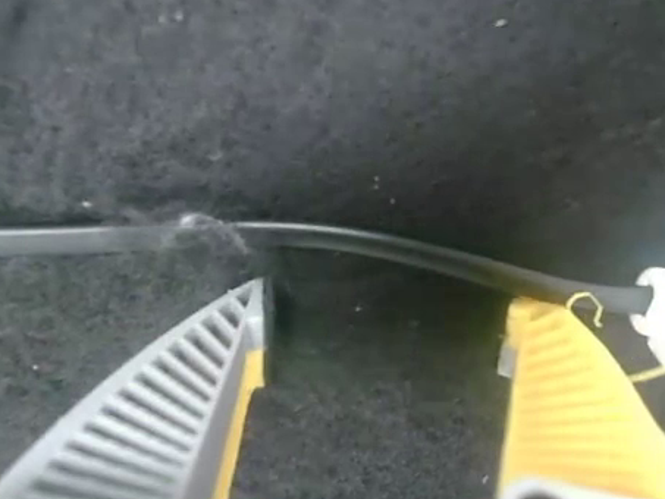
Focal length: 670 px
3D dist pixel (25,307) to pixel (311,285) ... 0.049 metres
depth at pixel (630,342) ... 0.126 metres
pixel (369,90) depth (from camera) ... 0.101 metres
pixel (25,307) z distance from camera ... 0.116 metres
